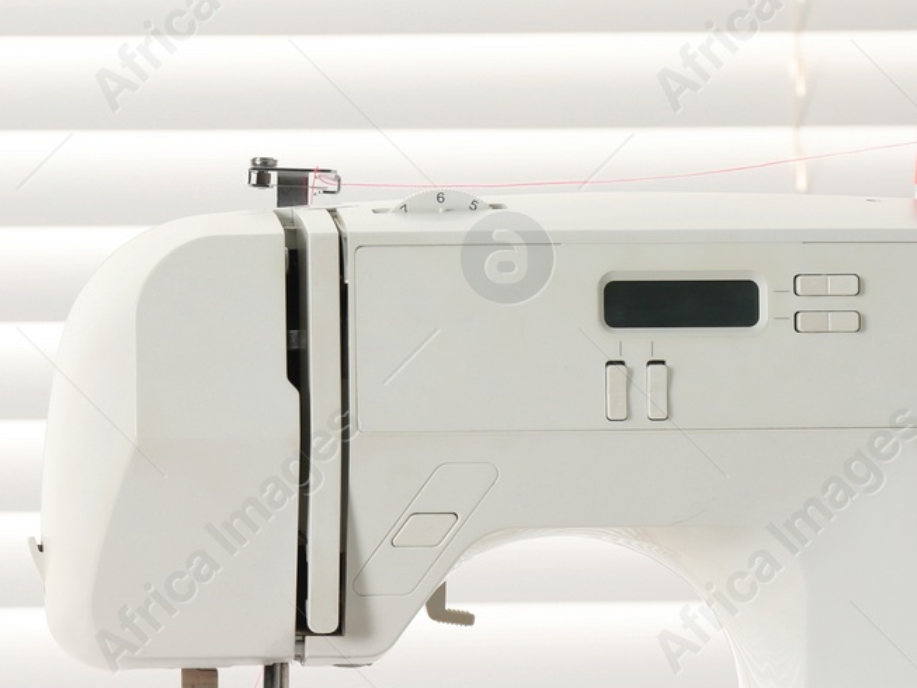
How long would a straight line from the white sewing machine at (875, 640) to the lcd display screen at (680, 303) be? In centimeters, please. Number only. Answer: 12.3
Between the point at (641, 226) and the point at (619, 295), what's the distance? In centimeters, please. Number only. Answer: 2.3
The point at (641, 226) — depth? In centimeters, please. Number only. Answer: 73.6
